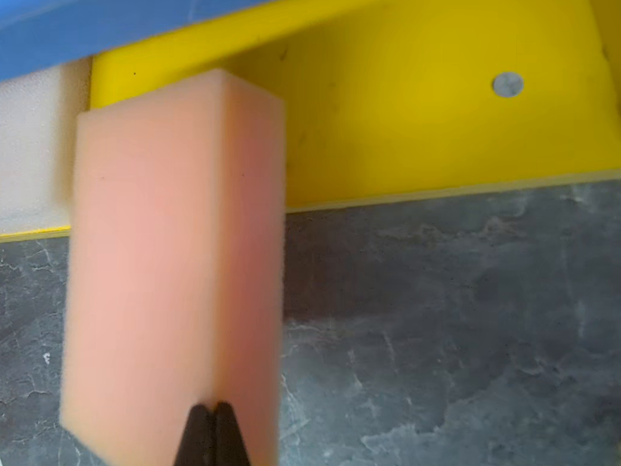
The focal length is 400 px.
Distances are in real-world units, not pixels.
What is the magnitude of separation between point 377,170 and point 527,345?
0.08 m

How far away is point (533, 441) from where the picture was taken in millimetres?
167

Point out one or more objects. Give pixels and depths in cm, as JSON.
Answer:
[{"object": "peach sponge", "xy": [165, 274], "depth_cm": 10.1}]

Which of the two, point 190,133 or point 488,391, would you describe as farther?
point 488,391

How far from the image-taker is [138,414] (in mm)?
101

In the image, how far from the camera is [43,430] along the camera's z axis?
0.617 ft

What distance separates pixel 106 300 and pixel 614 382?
0.548 feet

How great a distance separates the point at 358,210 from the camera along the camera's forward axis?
18.6cm

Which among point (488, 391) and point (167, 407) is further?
point (488, 391)

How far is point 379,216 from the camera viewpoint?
185 millimetres

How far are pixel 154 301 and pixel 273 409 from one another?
0.04m

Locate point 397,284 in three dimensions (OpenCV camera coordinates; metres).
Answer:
(0.032, 0.019, 0.179)

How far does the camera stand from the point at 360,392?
175 mm

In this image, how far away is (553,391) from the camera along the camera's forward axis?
0.552ft

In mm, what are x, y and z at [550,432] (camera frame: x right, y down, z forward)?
(76, 62, 167)

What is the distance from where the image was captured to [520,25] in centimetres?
17.6

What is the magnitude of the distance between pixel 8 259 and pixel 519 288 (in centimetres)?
25.6

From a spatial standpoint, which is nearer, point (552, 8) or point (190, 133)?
point (190, 133)
